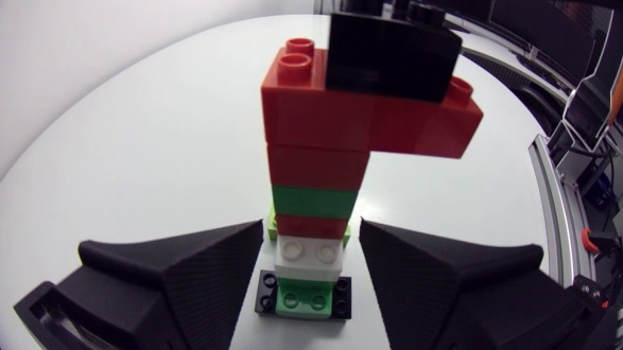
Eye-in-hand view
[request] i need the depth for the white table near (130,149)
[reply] I'd estimate 24.7 centimetres.
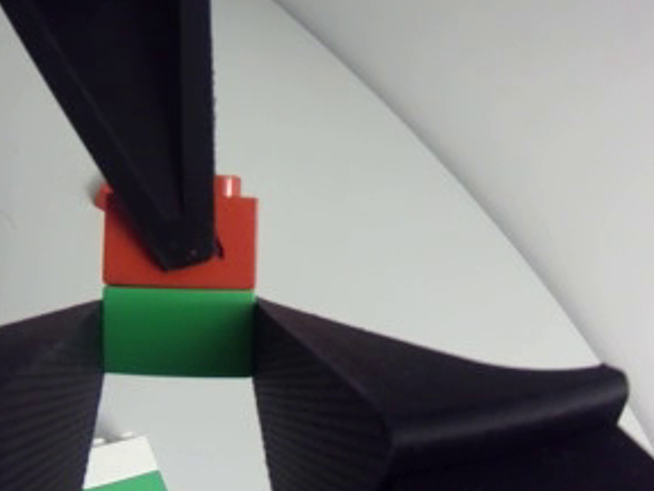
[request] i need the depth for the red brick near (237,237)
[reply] I'd estimate 11.1 centimetres.
